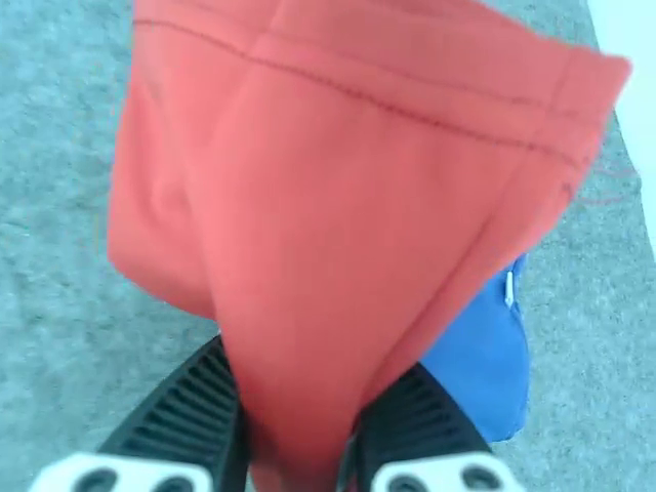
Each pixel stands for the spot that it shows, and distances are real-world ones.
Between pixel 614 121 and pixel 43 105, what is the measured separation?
42.3cm

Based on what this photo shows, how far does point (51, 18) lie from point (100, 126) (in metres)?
0.074

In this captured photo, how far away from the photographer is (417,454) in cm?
8.2

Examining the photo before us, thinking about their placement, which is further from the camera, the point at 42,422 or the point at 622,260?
the point at 622,260

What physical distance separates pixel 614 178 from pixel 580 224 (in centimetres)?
5.5

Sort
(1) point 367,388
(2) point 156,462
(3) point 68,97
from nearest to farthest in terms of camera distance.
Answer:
1. (2) point 156,462
2. (1) point 367,388
3. (3) point 68,97

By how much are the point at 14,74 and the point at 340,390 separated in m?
0.282

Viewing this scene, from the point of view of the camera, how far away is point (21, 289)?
0.249 metres

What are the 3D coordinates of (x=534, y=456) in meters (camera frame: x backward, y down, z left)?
(-0.326, 0.148, -0.138)

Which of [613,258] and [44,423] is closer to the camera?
[44,423]

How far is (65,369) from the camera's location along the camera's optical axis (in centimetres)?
25.0

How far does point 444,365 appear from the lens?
21.9cm

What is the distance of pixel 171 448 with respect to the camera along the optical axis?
3.17 inches

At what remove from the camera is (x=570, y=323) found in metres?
0.352

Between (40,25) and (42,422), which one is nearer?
(42,422)

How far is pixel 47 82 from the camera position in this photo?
10.63 inches

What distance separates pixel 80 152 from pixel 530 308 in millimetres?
318

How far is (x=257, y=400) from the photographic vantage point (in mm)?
104

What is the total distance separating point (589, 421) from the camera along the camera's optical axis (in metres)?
0.344

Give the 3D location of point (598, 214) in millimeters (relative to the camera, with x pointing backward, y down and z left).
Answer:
(-373, -26, -209)

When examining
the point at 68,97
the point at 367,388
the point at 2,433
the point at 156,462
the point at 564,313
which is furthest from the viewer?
the point at 564,313

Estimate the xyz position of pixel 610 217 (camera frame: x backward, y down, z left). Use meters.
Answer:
(-0.376, -0.023, -0.220)

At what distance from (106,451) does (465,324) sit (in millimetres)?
175
